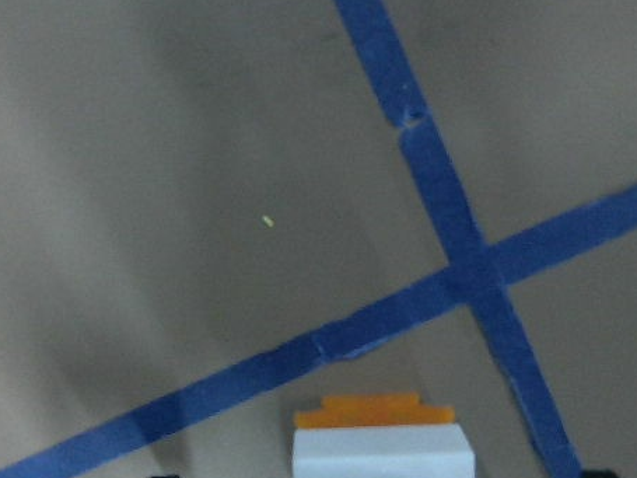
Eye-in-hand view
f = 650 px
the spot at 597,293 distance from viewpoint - 16.2 cm.
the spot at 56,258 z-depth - 16.4 cm.
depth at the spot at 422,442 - 14.2 cm.
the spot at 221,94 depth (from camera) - 15.8 cm.
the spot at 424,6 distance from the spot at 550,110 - 3.9 cm.
